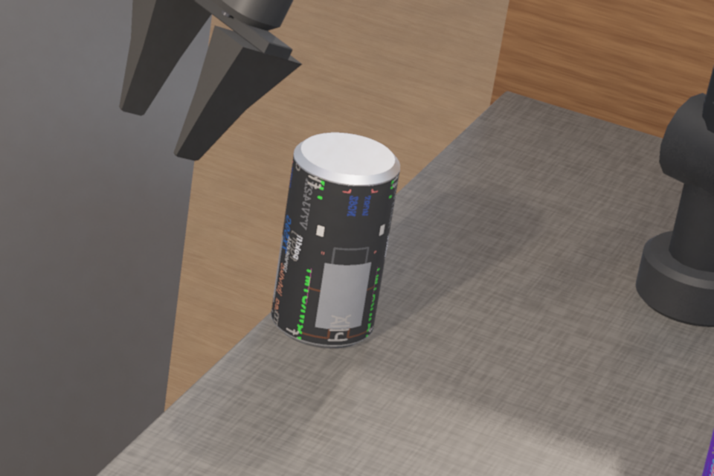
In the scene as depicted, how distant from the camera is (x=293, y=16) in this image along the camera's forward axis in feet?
13.556

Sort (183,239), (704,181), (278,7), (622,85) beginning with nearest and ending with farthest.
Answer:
(278,7) → (704,181) → (622,85) → (183,239)

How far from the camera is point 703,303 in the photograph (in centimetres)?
151.8

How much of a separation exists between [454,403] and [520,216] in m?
0.271

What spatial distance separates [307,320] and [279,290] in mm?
28

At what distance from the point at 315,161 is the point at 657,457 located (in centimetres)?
27.2

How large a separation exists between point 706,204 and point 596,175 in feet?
0.714

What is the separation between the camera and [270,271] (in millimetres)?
3282

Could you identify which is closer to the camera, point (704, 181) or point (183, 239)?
point (704, 181)

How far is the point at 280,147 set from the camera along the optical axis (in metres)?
3.646

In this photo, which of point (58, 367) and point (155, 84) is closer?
point (155, 84)

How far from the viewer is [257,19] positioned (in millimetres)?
1040

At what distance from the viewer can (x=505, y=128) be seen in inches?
69.65

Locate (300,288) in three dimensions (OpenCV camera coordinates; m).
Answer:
(-0.035, 0.031, 1.419)

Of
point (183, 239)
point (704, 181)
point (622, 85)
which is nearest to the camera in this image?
point (704, 181)

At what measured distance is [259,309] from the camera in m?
3.182

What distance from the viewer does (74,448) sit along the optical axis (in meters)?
1.953

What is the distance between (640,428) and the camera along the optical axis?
140.6 centimetres

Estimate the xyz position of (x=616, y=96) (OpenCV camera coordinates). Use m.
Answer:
(0.203, -0.111, 1.796)

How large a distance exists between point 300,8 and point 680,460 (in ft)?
9.385

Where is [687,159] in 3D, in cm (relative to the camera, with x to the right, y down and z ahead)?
(21.6, -5.1, 149.7)

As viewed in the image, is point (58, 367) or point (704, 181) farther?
point (58, 367)

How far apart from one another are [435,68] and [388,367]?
8.583 ft
